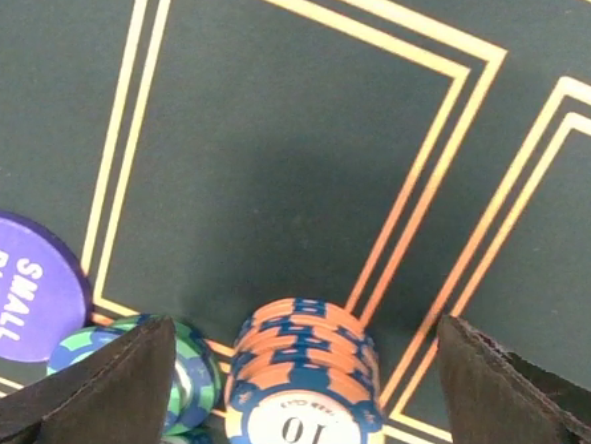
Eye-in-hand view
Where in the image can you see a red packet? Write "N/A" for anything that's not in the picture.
N/A
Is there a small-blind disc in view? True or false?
true
